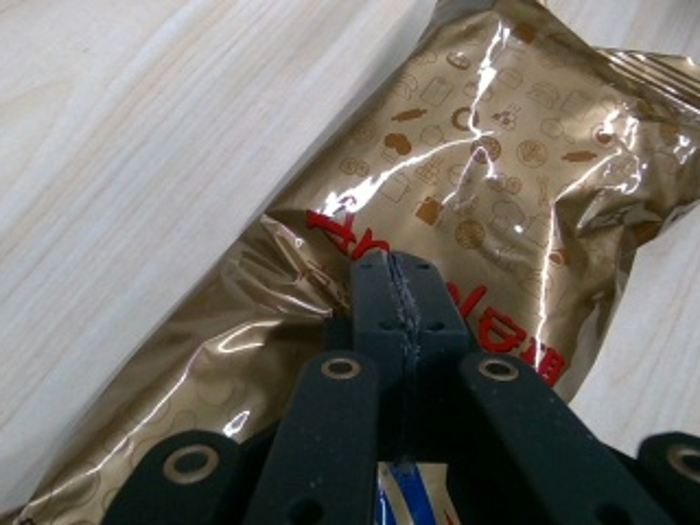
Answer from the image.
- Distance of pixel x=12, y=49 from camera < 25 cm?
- yes
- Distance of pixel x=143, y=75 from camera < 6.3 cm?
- no
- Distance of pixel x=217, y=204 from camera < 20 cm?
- yes
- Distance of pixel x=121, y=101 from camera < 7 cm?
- no
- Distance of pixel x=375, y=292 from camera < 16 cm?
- yes
